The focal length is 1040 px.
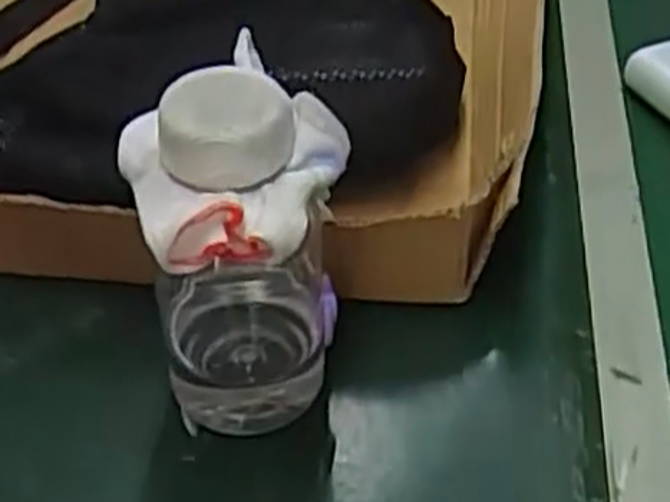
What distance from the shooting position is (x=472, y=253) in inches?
17.90

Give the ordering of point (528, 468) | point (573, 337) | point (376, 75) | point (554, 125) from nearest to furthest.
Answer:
point (528, 468) < point (573, 337) < point (376, 75) < point (554, 125)

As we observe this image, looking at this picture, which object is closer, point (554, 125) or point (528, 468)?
point (528, 468)

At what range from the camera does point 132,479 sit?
40.8 cm

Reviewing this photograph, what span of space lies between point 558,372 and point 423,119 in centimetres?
15.4

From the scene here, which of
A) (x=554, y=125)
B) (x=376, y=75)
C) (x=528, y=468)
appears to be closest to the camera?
(x=528, y=468)

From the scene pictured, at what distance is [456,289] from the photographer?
1.526ft

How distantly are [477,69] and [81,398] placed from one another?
0.30 metres

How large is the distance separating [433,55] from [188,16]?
0.12 meters

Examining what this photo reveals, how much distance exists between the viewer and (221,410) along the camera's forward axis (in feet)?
1.36

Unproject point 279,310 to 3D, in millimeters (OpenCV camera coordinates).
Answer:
(-23, 25, 427)

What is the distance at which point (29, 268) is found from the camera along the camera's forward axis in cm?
46.9

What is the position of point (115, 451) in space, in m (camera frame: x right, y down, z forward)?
(-0.088, 0.080, 0.414)

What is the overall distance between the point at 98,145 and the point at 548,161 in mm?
231

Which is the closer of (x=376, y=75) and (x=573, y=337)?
(x=573, y=337)

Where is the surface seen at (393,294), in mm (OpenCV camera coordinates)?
(26, 20, 465)

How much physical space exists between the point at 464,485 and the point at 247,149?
162 millimetres

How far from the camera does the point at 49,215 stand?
43.6 cm

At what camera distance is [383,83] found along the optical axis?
0.51 meters

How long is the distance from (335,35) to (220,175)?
0.21 metres

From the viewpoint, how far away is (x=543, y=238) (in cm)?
49.6

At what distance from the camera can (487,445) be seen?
417mm

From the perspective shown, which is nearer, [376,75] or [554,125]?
[376,75]
